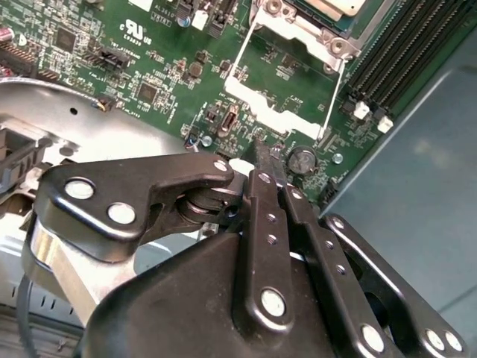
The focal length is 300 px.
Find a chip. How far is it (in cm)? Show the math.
Position in the image: (65, 41)
Edges: (62, 49), (68, 31)
Apparent size = sqrt((68 - 62)^2 + (49 - 31)^2) = 19 px
Physical size ≈ 1.2 cm
Distance from the camera = focal length * physical size / apparent size = 300 * 1.2 / 19 = 18.9 cm
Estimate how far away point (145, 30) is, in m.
0.184
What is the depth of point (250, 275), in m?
0.066
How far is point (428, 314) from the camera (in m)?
0.089
